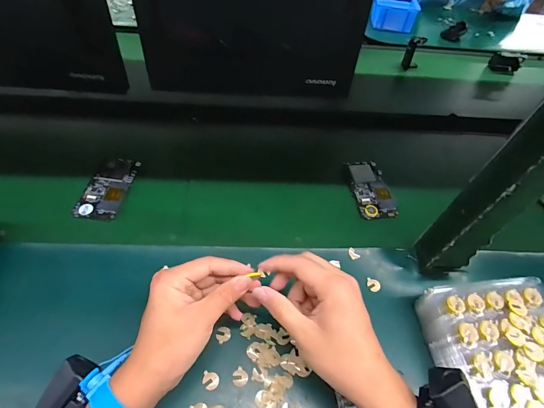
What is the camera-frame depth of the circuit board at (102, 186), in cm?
51.4
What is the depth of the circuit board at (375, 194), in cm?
55.4
